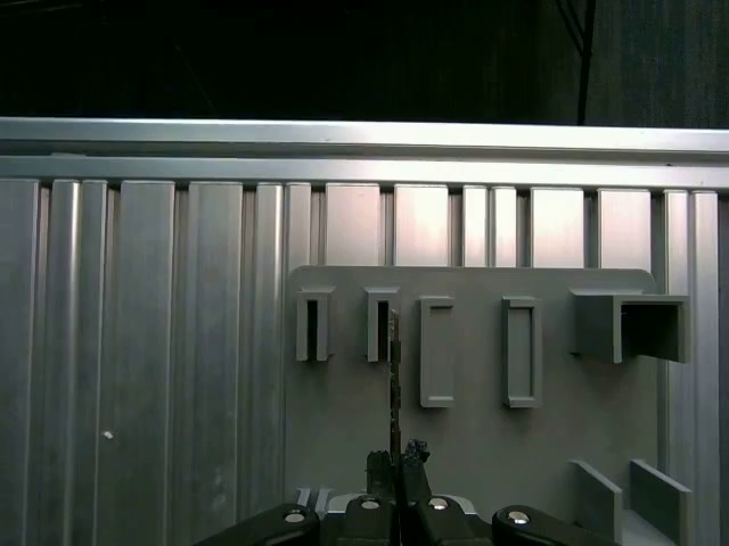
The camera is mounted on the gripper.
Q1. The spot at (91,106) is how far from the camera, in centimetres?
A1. The distance between the lens and the spot at (91,106) is 109.9 centimetres.

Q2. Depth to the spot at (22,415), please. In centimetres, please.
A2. Along the camera's viewing axis, the spot at (22,415) is 25.4 centimetres out.

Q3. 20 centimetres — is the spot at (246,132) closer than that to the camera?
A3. No

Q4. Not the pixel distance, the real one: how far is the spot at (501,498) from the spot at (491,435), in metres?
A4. distance from the spot at (501,498) to the spot at (491,435) is roughly 0.036 metres

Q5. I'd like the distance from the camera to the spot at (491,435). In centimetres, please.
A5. The range from the camera to the spot at (491,435) is 25.1 centimetres.

